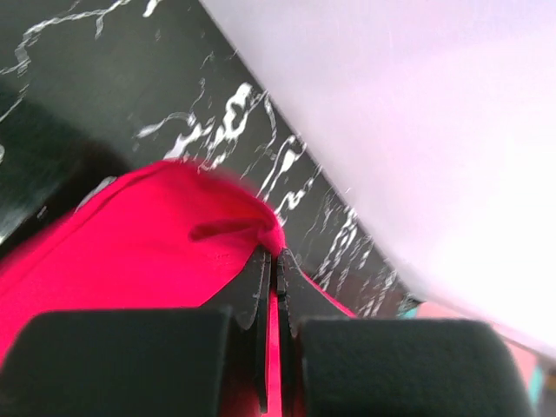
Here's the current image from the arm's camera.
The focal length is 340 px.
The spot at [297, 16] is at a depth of 19.7 centimetres.
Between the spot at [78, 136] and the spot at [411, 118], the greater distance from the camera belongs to the spot at [411, 118].
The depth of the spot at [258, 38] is 23.3 centimetres.
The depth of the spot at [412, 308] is 71.1 centimetres.
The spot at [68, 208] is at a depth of 18.9 centimetres.
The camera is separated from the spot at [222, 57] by 24.2 centimetres.
